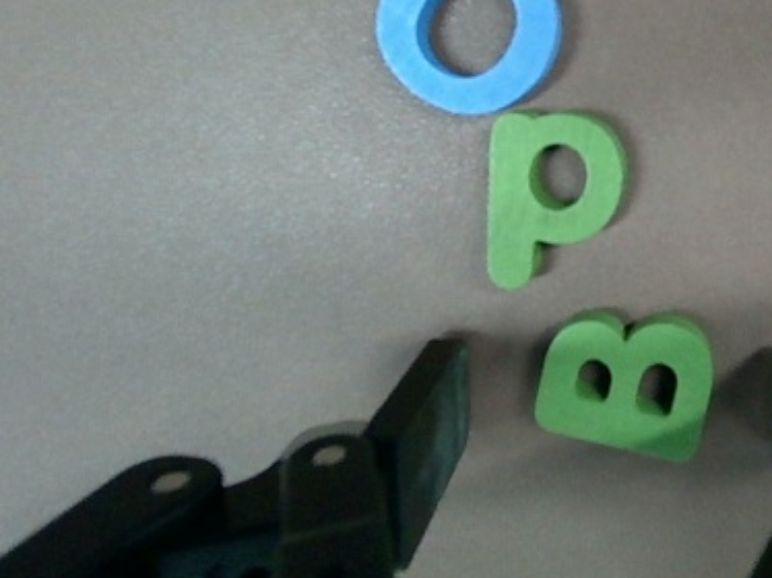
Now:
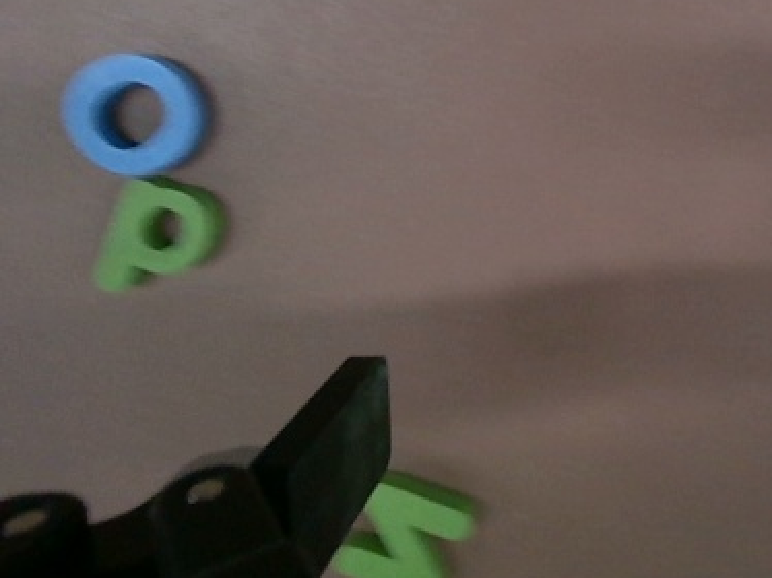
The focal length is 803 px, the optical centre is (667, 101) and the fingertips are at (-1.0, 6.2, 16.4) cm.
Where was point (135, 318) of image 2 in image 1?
[552, 321]
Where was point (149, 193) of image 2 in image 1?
[530, 128]
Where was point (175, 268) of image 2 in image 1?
[587, 232]
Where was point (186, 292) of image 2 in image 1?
[604, 268]
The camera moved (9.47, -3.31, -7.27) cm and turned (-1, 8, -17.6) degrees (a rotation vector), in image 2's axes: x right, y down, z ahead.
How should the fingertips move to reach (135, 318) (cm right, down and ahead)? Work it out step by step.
In image 1: (552, 321)
Lens distortion: small
Corrected for the turn = (552, 321) rotated by (1, -8, 17.6) degrees = (375, 250)
Disparity in x = 375 - 135 = 240 px
Pixels from centre = 375 - 667 = -292 px
Depth = (focal length * move right - pixels from centre * move ahead) / disparity = (803 * 9.47 - (-292) * (-7.27)) / 240 = (7604.41 - 2122.84) / 240 = 5481.57 / 240 = 22.8 cm
Right of the camera ≈ -15.3 cm
Down from the camera ≈ 6.2 cm
Offset = (right, down, depth) - fingertips = (-15.3, 6.2, 22.8) - (-1.0, 6.2, 16.4) = (-14.3, 0.0, 6.4) cm
Would closing now pinch that exact spot? no
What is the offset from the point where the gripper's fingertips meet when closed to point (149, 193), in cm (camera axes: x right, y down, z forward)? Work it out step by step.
In image 1: (530, 128)
Lens distortion: small
Corrected for the turn = (530, 128) rotated by (1, -8, 17.6) degrees = (413, 53)
Disparity in x = 413 - 149 = 264 px
Pixels from centre = 413 - 667 = -254 px
Depth = (focal length * move right - pixels from centre * move ahead) / disparity = (803 * 9.47 - (-254) * (-7.27)) / 264 = (7604.41 - 1846.58) / 264 = 5757.83 / 264 = 21.8 cm
Right of the camera = (x - centre x) * depth / focal length = (149 - 667) * 21.8 / 803 = -14.1 cm
Down from the camera = (y - centre y) * depth / focal length = (193 - 101) * 21.8 / 803 = 2.5 cm
Offset = (right, down, depth) - fingertips = (-14.1, 2.5, 21.8) - (-1.0, 6.2, 16.4) = (-13.1, -3.7, 5.4) cm
Would closing now pinch that exact spot? no
